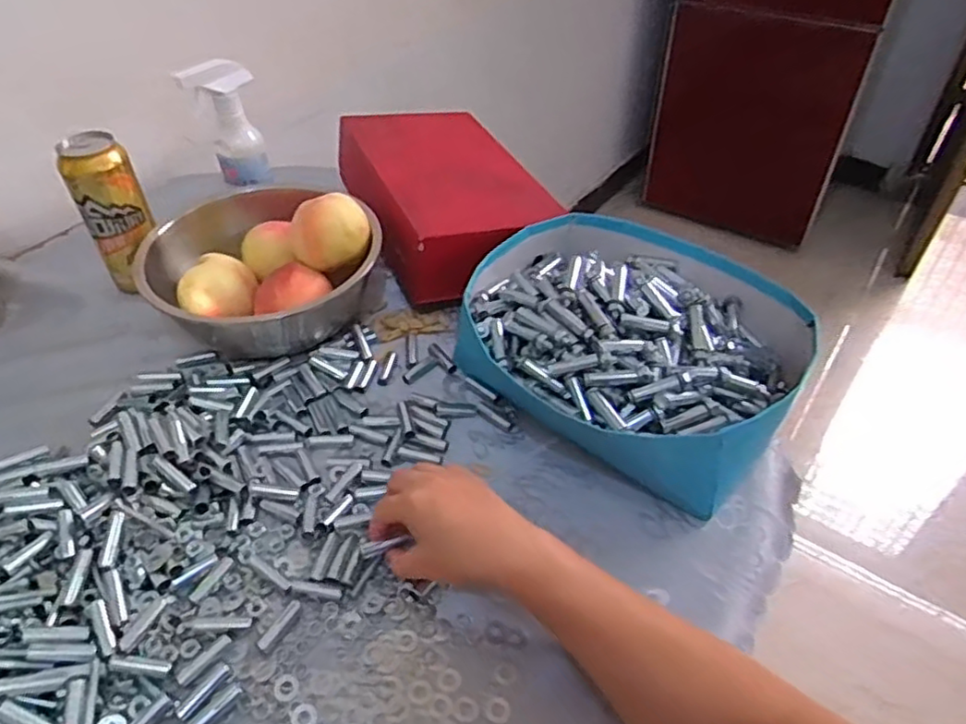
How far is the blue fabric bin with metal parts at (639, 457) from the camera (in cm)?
61.7
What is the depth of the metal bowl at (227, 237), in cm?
68.3
